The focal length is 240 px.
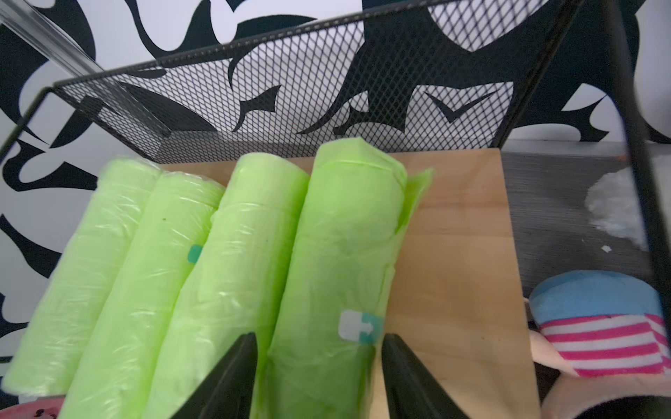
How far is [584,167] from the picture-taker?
0.28 metres

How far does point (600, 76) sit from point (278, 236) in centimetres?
37.2

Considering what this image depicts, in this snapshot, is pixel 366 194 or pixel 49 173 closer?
pixel 366 194

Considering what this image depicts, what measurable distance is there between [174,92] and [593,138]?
25.21 inches

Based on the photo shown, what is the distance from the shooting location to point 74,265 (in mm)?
139

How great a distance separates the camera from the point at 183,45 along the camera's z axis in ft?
1.10

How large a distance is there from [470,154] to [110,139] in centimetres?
61.0

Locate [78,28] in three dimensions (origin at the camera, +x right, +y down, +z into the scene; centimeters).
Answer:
(-37.0, -26.0, 35.5)

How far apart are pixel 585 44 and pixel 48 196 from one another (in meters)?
0.75

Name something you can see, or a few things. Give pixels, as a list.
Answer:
- wire-framed wooden shelf [453,253]
- lime-green film-wrapped roll [341,236]

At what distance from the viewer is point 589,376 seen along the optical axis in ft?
0.59

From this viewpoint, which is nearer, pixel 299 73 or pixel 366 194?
pixel 366 194

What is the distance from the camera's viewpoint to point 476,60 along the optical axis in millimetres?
263

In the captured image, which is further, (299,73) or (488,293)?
(299,73)

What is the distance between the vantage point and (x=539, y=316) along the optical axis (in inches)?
8.55

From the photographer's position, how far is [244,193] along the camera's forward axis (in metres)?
0.12

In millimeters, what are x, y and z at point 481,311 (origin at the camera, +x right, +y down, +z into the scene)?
(80, 47, 117)

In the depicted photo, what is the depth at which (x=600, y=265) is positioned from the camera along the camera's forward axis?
0.24 m
